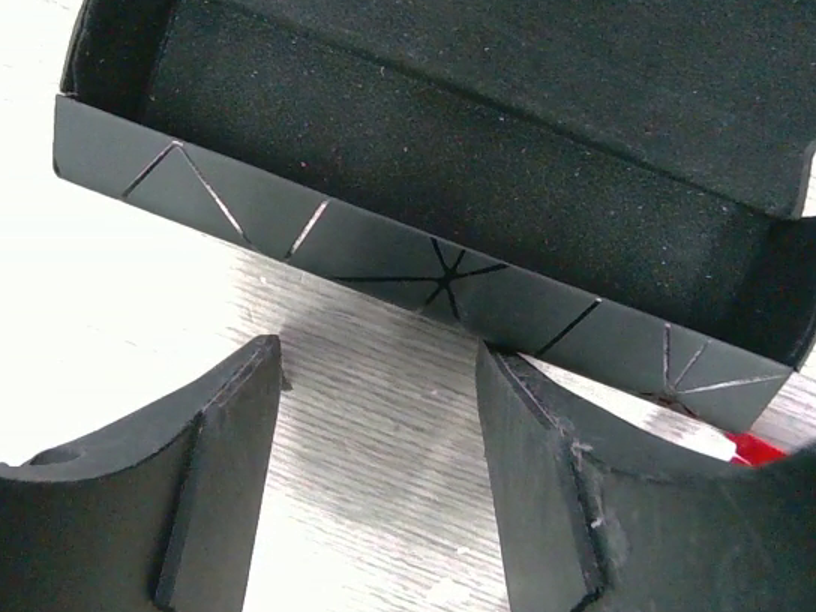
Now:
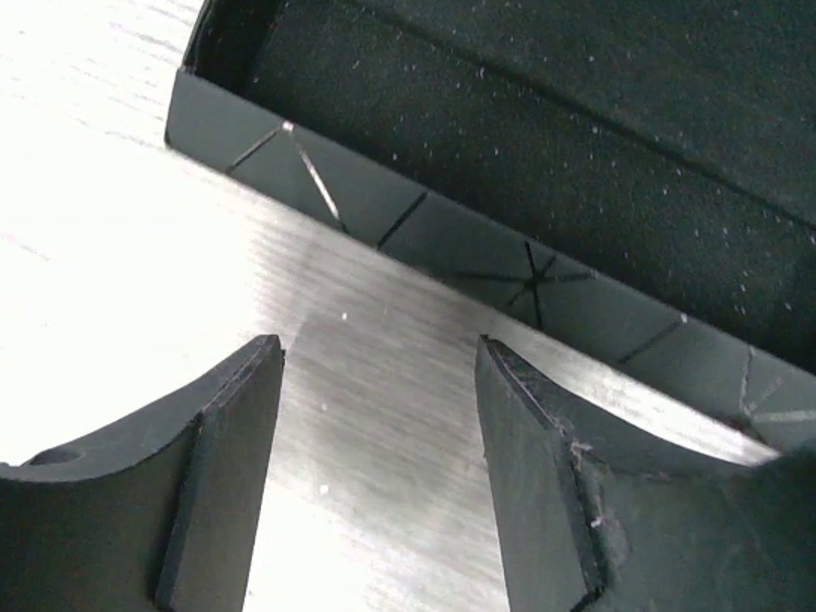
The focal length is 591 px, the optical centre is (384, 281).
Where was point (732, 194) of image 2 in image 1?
[641, 171]
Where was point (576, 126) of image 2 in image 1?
[482, 117]
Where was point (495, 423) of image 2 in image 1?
on the gripper
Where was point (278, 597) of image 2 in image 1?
hidden
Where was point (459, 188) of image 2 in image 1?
[371, 190]
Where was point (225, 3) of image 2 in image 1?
[102, 21]
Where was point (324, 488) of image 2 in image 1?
hidden
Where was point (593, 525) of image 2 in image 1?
on the gripper
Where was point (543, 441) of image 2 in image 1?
on the gripper
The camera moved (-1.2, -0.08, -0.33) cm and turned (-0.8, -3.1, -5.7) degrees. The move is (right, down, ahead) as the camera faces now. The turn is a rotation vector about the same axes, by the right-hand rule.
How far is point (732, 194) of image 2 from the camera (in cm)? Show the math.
In image 1: (641, 171)
Lens distortion: small
Corrected for the turn = (641, 171) rotated by (0.8, 3.1, 5.7) degrees = (691, 188)
Shift in x = 691 - 732 = -41 px
Pixels from centre = 691 - 384 = 307 px
Depth = (focal length · move right - pixels from centre · move ahead) / shift = (591 · (-1.2) - 307 · (-0.33)) / (-41) = (-709.2 - (-101.31)) / (-41) = -607.89 / (-41) = 14.8 cm
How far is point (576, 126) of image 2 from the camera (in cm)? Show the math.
In image 1: (482, 117)
Lens distortion: small
Corrected for the turn = (482, 117) rotated by (0.8, 3.1, 5.7) degrees = (532, 119)
Shift in x = 532 - 576 = -44 px
Pixels from centre = 532 - 384 = 148 px
Depth = (focal length · move right - pixels from centre · move ahead) / shift = (591 · (-1.2) - 148 · (-0.33)) / (-44) = (-709.2 - (-48.84)) / (-44) = -660.36 / (-44) = 15.0 cm
